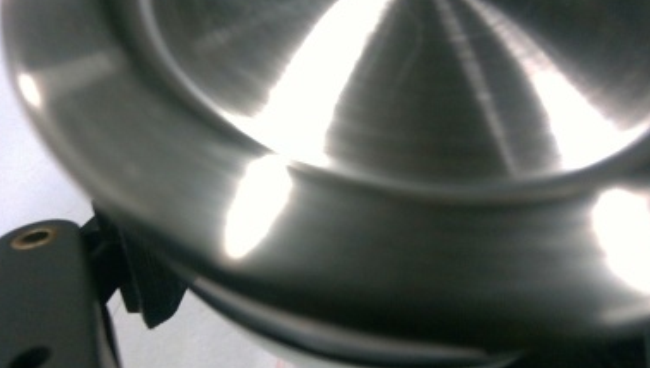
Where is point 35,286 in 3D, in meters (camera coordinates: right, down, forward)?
(-0.047, 0.017, 0.062)

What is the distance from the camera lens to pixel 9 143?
0.246 m

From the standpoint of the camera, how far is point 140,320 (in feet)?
0.648

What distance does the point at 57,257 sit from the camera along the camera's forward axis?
6.8 cm

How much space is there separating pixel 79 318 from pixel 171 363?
153 millimetres

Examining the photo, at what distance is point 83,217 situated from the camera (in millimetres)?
225

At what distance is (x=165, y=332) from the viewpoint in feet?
0.639

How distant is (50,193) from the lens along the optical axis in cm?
23.0

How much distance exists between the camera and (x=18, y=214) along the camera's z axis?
0.728 ft

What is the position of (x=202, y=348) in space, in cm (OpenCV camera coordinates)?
(-6.3, 8.4, 19.2)

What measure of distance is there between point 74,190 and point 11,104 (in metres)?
0.092

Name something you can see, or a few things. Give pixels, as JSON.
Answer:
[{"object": "lid", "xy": [404, 107]}]

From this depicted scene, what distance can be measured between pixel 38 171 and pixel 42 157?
0.41 inches

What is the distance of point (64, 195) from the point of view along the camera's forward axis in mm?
231
